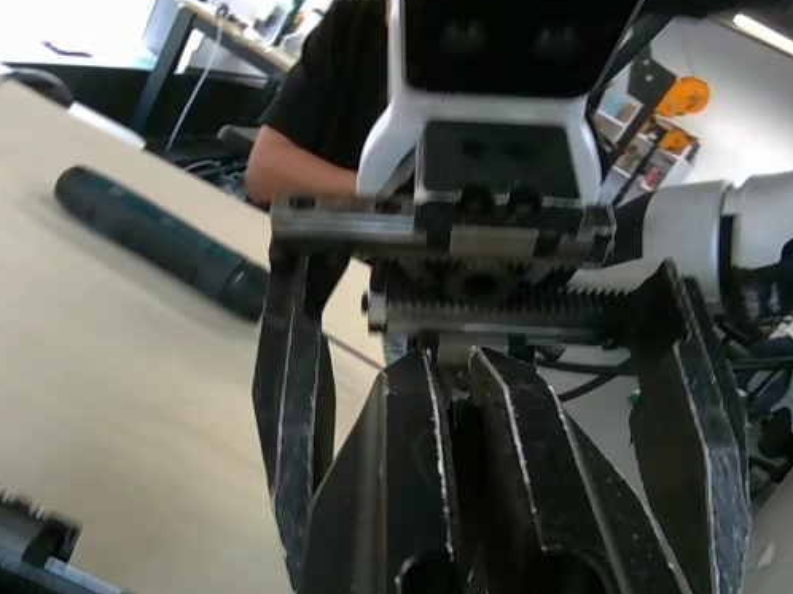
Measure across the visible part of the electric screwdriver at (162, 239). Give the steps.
Physical size ~ 3.7 cm
Endpoints: (150, 262), (176, 217)
Size in the image = sqrt((176 - 150)**2 + (262 - 217)**2) = 52 px
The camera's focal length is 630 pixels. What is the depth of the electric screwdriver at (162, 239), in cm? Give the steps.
Distance from the camera = focal length * physical size / size in the image = 630 * 3.7 / 52 = 44.8 cm
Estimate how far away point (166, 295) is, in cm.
42.2
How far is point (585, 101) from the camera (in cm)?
13.5
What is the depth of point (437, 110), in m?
0.135
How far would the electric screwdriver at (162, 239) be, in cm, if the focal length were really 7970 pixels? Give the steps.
Distance from the camera = focal length * physical size / size in the image = 7970 * 3.7 / 52 = 567.1 cm
